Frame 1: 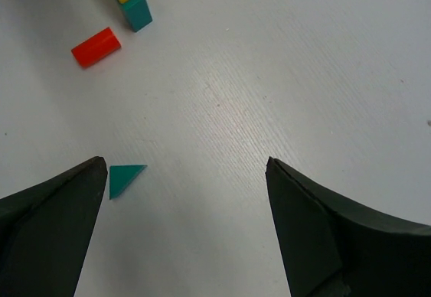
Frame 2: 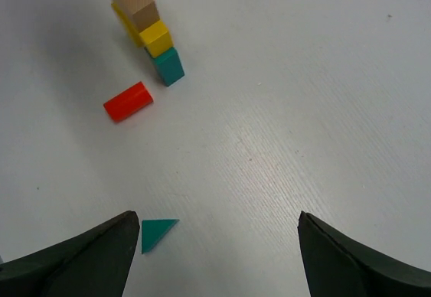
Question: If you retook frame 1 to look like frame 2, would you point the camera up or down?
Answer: Up.

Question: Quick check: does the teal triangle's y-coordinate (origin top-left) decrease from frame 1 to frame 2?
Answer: No.

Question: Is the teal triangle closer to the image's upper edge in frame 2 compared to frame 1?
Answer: No.

